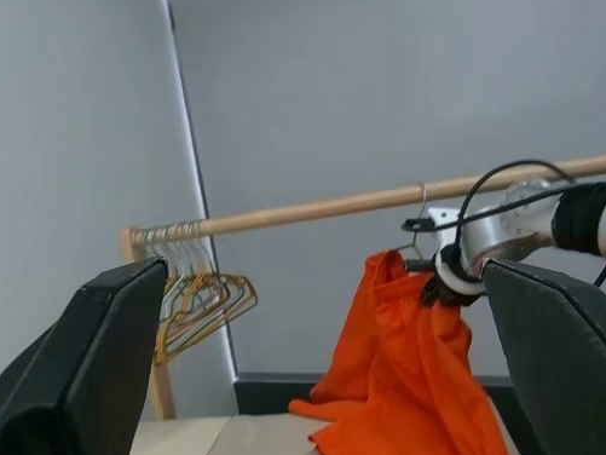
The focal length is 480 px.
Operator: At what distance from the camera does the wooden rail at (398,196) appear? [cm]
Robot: 60.3 cm, roughly.
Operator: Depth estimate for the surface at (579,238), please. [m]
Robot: Close to 0.397 m.
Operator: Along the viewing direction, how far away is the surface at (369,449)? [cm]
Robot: 57.1 cm or so.
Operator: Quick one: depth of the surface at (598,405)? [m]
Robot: It's 0.070 m away.
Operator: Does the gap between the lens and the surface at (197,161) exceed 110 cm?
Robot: yes
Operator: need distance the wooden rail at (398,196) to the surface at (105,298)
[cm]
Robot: 55.1 cm or so.
